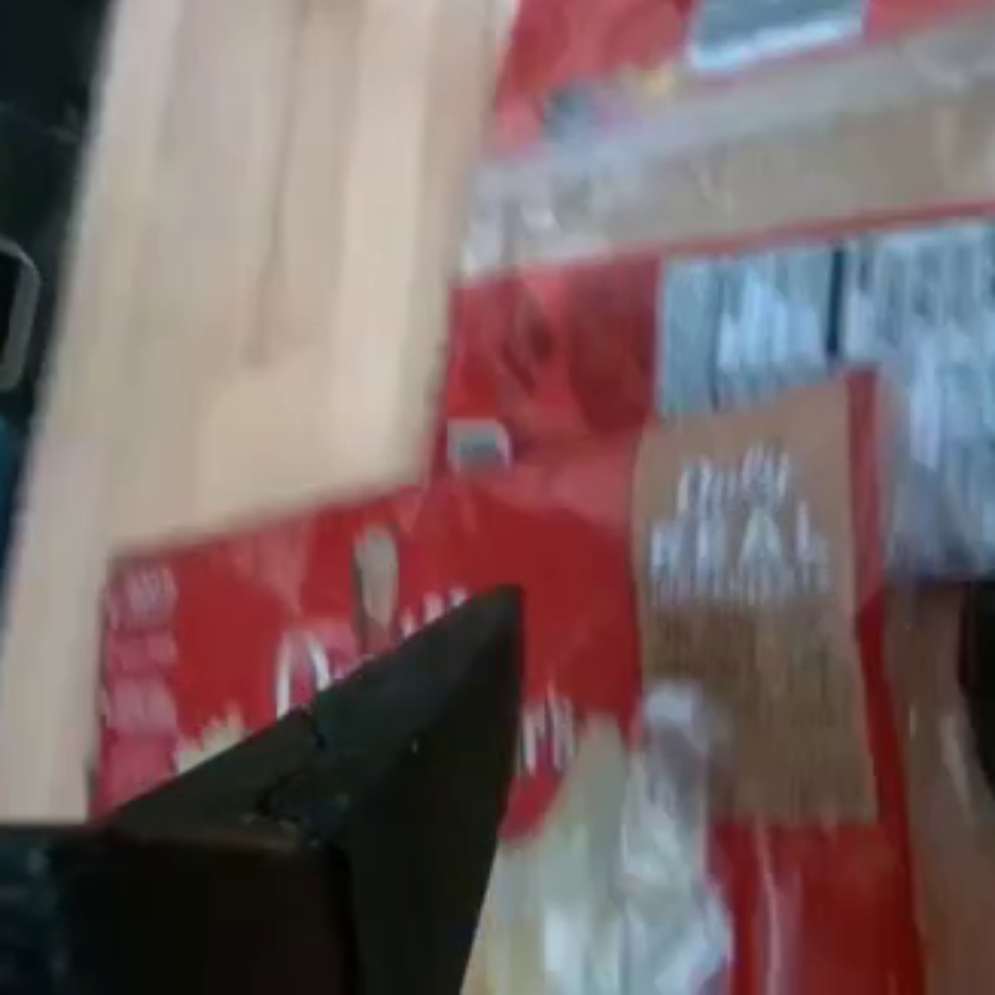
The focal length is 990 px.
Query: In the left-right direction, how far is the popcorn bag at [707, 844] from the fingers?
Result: Left by 0.4 cm.
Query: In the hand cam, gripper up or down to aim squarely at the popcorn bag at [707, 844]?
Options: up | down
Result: down
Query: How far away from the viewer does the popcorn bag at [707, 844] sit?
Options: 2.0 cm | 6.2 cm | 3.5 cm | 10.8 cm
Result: 10.8 cm
